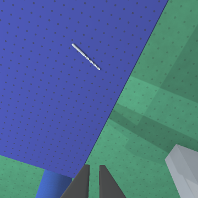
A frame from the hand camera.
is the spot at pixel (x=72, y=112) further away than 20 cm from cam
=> yes
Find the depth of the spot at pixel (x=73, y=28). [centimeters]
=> 29.2
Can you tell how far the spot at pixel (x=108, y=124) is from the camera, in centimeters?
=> 128.1
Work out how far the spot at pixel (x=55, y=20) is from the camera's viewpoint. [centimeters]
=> 28.7
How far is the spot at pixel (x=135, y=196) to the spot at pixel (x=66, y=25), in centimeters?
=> 157.9
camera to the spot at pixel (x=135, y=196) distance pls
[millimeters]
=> 1564
